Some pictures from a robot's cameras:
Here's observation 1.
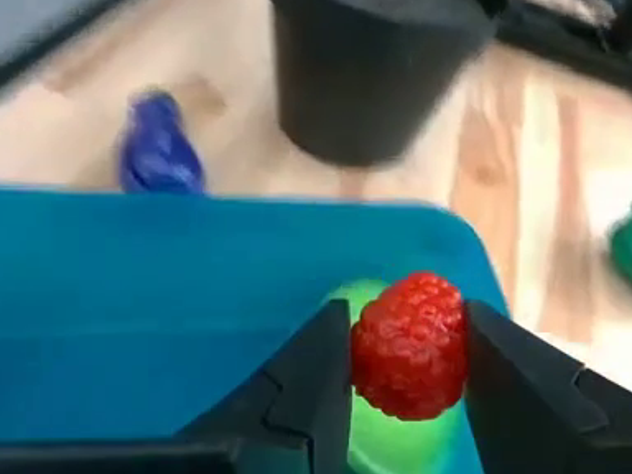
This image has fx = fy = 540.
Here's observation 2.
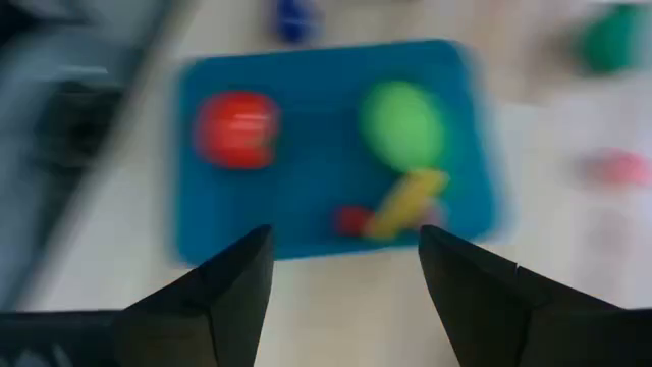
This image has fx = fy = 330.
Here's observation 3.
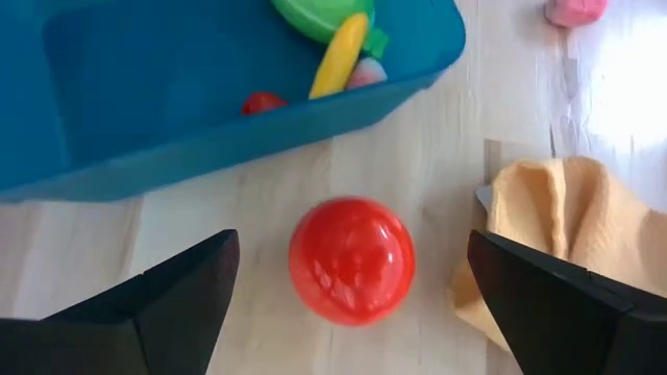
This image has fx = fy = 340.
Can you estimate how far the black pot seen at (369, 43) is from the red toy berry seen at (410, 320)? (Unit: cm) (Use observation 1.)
15.6 cm
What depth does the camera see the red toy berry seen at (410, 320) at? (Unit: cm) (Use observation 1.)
9.5 cm
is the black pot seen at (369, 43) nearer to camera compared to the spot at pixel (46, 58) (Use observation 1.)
yes
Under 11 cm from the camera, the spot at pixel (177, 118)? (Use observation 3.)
no
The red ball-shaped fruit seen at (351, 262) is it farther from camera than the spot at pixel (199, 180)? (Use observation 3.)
no
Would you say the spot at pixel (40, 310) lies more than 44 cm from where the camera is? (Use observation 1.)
no
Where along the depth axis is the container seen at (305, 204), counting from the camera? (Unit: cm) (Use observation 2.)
24.9 cm
